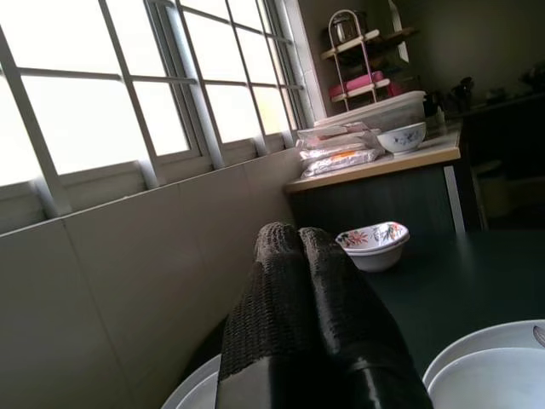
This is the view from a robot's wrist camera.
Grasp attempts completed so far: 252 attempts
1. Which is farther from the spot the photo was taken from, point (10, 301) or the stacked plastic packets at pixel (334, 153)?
The stacked plastic packets at pixel (334, 153).
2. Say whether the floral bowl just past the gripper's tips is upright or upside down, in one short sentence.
The floral bowl is upright.
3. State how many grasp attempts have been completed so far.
252 attempts
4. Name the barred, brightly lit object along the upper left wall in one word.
Window
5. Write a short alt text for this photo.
A dark gripper reaches over a dark green table toward a floral bowl in a kitchen.
